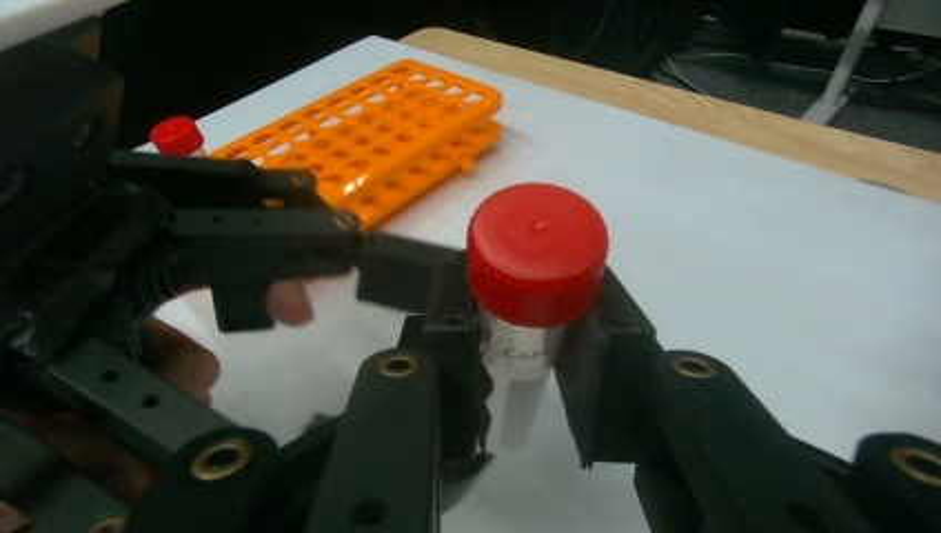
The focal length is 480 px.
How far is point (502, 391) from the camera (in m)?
0.095
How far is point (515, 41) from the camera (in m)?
1.552
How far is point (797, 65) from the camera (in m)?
1.658
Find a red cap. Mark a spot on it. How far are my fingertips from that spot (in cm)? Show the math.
Where the fingertips would meet: pixel (507, 302), depth ≈ 11.2 cm
Red cap: pixel (178, 138), depth ≈ 22.5 cm
Forward = object depth − fingertip depth = 22.5 − 11.2 = 11.3 cm
Right of the fingertips ≈ -14.5 cm
Down from the fingertips ≈ -6.9 cm
Total distance = √(forward² + right² + down²) = √(11.3² + (-14.5)² + (-6.9)²) = 19.6 cm
